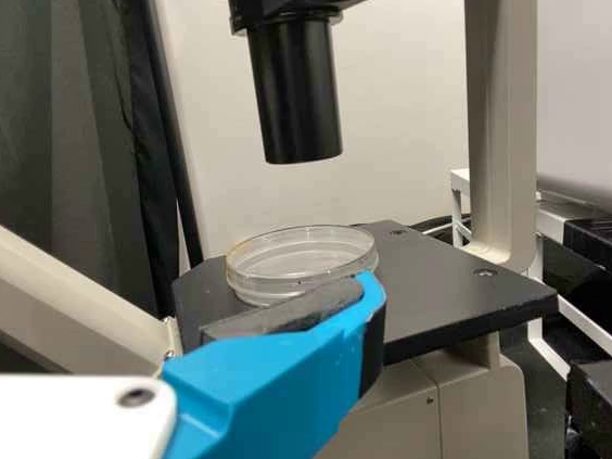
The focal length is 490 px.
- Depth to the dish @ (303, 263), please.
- From where the picture was taken, the dish @ (303, 263) is about 0.294m away.
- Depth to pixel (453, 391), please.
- From where the picture was taken, pixel (453, 391) is about 0.292m away.
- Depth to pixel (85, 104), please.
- From where the picture was taken, pixel (85, 104) is about 0.831m away.
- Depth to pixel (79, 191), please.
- From where the picture was taken, pixel (79, 191) is about 0.825m away.
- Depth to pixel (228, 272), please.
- From where the picture was taken, pixel (228, 272) is about 0.288m away.
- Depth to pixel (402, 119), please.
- From where the picture was taken, pixel (402, 119) is about 1.006m away.
